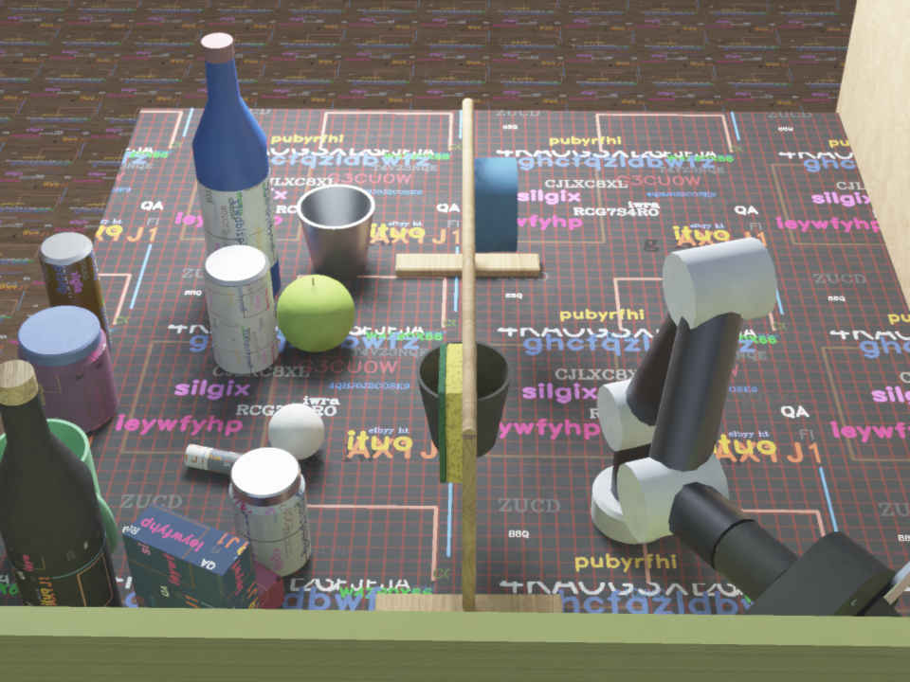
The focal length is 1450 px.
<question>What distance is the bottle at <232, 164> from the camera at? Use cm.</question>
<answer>145</answer>
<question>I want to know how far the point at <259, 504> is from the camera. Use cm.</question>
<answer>121</answer>
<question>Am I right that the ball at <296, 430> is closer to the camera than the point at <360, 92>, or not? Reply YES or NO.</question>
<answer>YES</answer>
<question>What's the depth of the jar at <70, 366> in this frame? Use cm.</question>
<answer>136</answer>
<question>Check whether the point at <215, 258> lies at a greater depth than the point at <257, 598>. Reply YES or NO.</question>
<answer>YES</answer>
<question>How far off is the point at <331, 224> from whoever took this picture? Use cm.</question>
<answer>163</answer>
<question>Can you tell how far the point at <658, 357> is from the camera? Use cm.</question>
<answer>113</answer>
